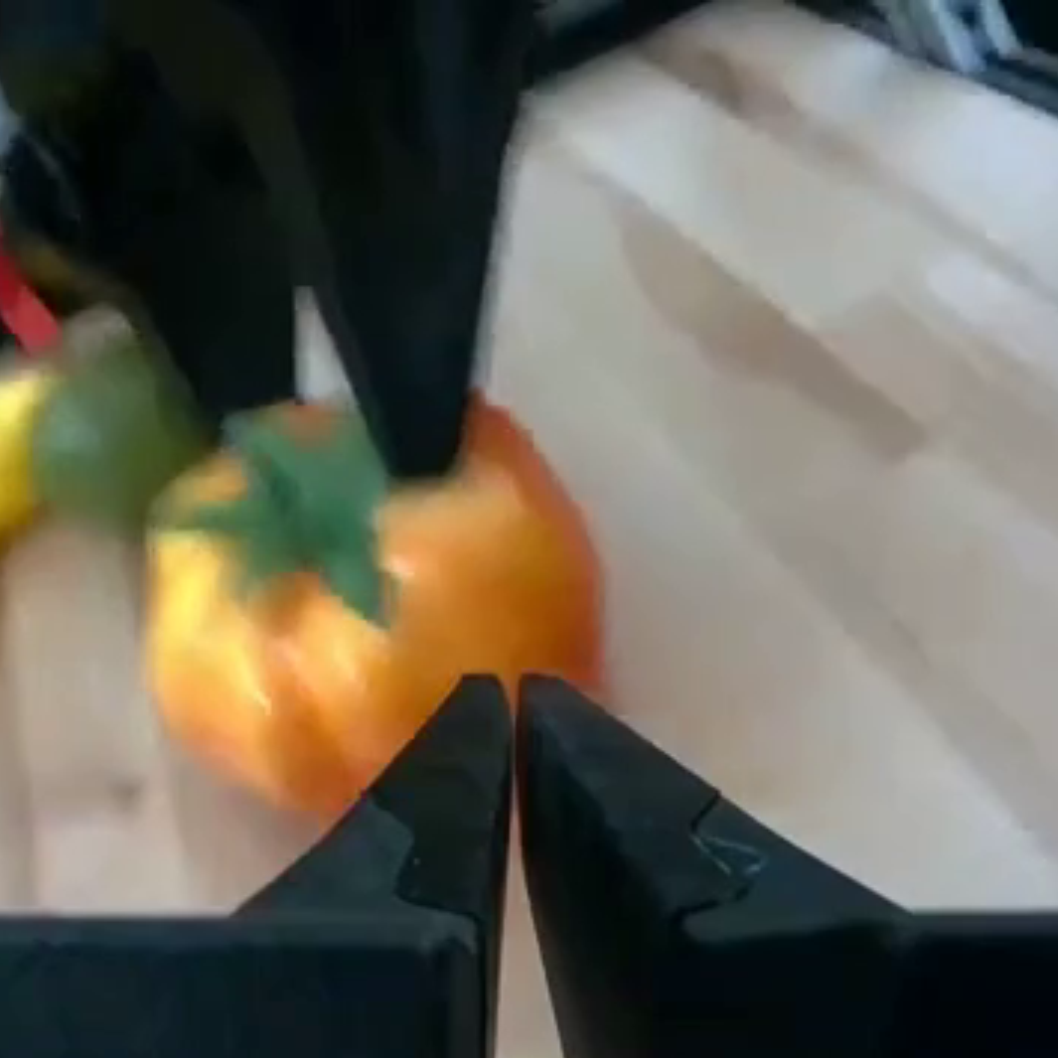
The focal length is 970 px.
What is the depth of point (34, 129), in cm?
19.8
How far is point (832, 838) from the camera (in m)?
0.157
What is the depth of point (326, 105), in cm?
12.3
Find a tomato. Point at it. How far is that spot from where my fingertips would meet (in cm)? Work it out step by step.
Where the fingertips would meet: at (512, 714), depth: about 11.0 cm
Tomato: at (350, 591), depth: about 14.0 cm
Ahead = object depth - fingertip depth = 14.0 - 11.0 = 3.0 cm
Right of the fingertips: about -2.1 cm
Down from the fingertips: about -1.2 cm
Total distance = sqrt(ahead^2 + right^2 + down^2) = sqrt(3.0^2 + (-2.1)^2 + (-1.2)^2) = 3.9 cm
